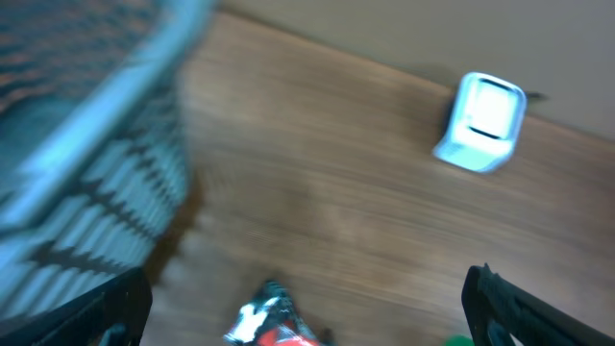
(1) Next: overall length of the white barcode scanner.
(a) 0.08m
(b) 0.05m
(c) 0.14m
(d) 0.23m
Solution: (c)
(2) How wide is the white barcode scanner where the fingers would close on it?
(a) 0.10m
(b) 0.15m
Solution: (a)
(3) Could you tell me how far apart the white barcode scanner at (x=477, y=143) and the grey slatted basket at (x=78, y=216) really are?
(a) 0.47m
(b) 0.22m
Solution: (a)
(4) the depth at the white barcode scanner?
(a) 0.83m
(b) 0.45m
Solution: (b)
